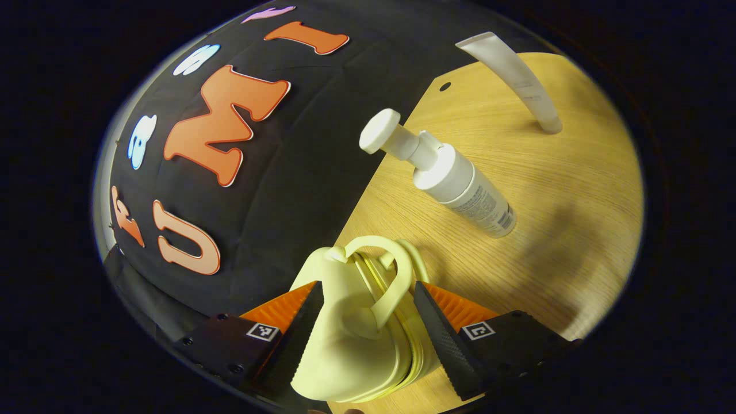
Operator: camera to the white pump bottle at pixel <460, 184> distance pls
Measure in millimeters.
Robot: about 139 mm
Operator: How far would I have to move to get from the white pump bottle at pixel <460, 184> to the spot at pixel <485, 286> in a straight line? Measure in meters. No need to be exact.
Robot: about 0.17 m
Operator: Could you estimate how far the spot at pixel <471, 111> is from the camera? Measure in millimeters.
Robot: about 350 mm
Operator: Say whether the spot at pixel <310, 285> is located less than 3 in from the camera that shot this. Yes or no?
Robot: no
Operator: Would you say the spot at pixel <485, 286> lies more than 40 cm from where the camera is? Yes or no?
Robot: no
